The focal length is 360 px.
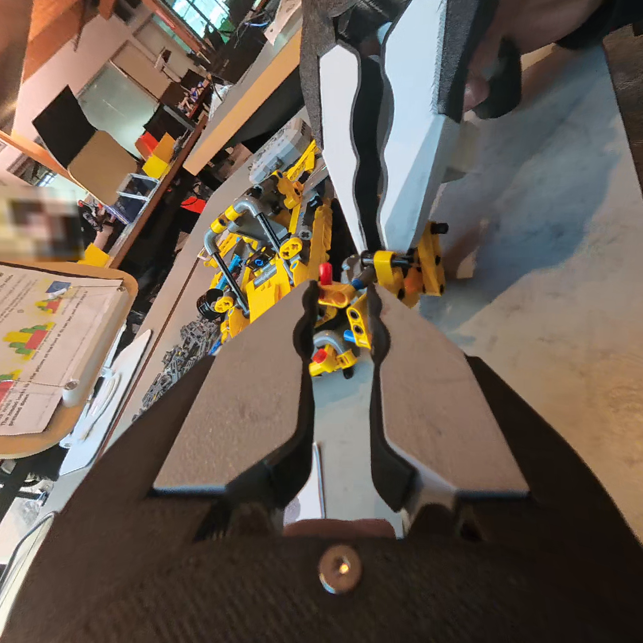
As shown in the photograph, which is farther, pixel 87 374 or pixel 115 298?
pixel 115 298

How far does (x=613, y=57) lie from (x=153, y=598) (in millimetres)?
1599

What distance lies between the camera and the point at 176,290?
2.145 feet

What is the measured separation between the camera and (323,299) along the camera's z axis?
0.488 feet

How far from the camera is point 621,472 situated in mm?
101

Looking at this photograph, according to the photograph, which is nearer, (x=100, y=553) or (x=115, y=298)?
(x=100, y=553)

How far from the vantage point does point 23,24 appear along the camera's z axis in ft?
13.932

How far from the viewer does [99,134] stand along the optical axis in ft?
6.059

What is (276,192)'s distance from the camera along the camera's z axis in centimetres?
25.7

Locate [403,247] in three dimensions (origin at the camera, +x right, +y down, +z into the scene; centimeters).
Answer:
(3.5, -3.2, 14.8)

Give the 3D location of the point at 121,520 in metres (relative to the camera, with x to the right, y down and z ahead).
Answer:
(-0.033, 0.033, 0.062)

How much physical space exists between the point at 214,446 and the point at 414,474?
0.129 ft

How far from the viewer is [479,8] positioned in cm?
11.0

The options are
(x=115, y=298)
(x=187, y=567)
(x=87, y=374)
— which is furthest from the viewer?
(x=115, y=298)

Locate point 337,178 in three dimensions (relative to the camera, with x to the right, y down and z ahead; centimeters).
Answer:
(0.8, -6.6, 16.3)

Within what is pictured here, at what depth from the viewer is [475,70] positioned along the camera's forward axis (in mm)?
169

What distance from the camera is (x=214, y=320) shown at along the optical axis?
410 mm

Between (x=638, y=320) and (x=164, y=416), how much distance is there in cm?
14.9

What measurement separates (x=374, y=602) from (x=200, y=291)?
1.728ft

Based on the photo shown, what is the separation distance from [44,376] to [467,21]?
548mm

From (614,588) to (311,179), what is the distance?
9.21 inches

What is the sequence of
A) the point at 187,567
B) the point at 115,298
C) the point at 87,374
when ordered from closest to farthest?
the point at 187,567 < the point at 87,374 < the point at 115,298
